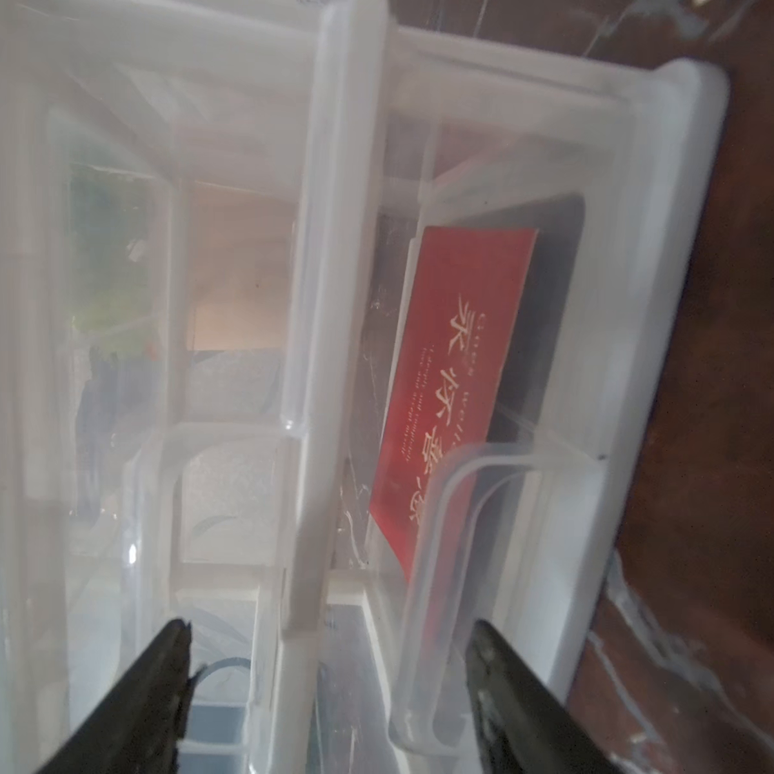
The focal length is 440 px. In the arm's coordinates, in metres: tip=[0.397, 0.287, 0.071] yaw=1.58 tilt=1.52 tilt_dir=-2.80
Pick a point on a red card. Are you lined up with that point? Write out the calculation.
Red card: at (455, 331)
Spot straight below the gripper: (326, 637)
Offset right in the image ≈ 0.016 m
Offset up in the image ≈ 0.088 m
Image right, in the arm's axes = (cos(yaw), sin(yaw)) = (cos(1.58), sin(1.58)) = (-0.009, 1.000)
Image up, in the arm's axes = (-sin(yaw), cos(yaw)) = (-1.000, -0.009)
Move = offset right × image right + offset up × image up = 0.016 × (-0.009, 1.000) + 0.088 × (-1.000, -0.009) = (-0.088, 0.015) m
Target = tip + move = (0.397, 0.287) + (-0.088, 0.015) = (0.309, 0.302) m
Length of the move = √((-0.088)² + 0.015²) = 0.089 m
Lined up (within 0.02 m)? 0.089 ≥ 0.02, so no
